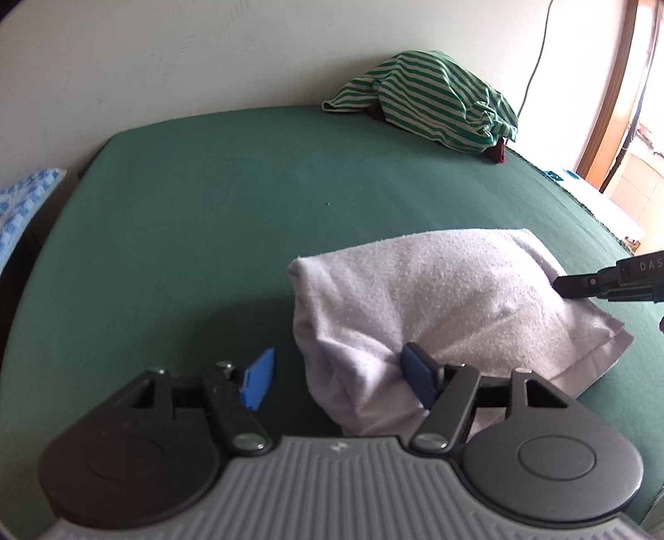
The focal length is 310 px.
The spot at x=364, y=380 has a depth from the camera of 12.6 centimetres.
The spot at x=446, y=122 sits 47.8 centimetres from the camera.
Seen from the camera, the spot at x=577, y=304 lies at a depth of 19.4 centimetres.
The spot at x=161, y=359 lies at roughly 16.1 centimetres from the camera.
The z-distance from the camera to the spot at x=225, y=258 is 22.8 centimetres.
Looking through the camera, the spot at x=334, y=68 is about 52.9 centimetres away.
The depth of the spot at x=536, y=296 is 16.6 centimetres.
